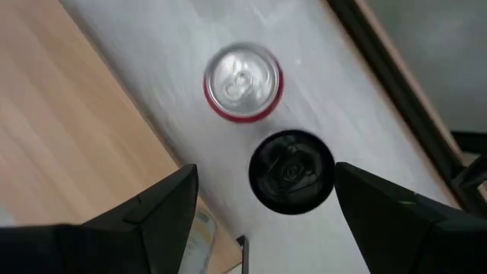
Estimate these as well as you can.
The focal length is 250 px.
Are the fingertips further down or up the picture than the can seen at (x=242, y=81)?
Down.
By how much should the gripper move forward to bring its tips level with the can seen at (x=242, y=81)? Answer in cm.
About 9.2 centimetres.
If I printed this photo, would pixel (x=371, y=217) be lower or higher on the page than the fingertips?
Lower.
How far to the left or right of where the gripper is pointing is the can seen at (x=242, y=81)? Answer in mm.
Left 12 millimetres.
